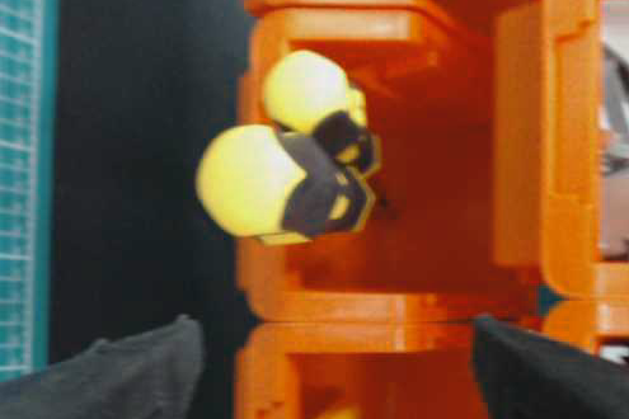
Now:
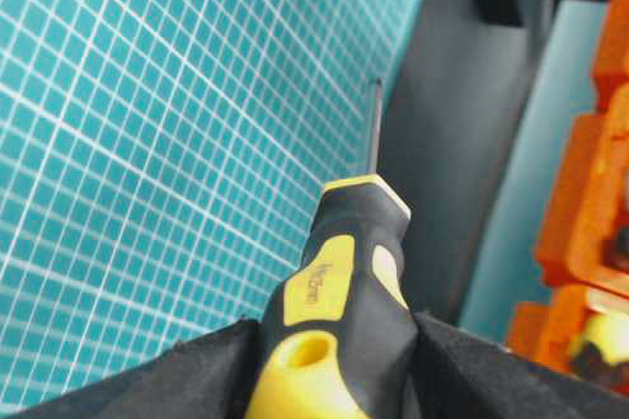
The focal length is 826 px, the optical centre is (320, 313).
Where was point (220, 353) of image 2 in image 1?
on the gripper
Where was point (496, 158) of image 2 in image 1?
out of view
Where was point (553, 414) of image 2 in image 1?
on the gripper
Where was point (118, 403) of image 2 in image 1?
on the gripper
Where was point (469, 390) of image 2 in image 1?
on the gripper
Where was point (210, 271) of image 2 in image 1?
out of view
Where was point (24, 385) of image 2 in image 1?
out of view
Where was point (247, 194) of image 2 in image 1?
out of view
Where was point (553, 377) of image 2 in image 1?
on the gripper
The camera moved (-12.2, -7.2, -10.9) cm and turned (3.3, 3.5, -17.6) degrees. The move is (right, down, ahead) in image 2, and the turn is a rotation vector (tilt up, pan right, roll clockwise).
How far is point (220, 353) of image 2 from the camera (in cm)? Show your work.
Match in image 1: it moves with the camera, so can't triangulate
Depth by eye ≈ 12.6 cm
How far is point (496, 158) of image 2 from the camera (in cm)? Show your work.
Match in image 1: out of view, so can't triangulate
Depth by eye ≈ 69.6 cm
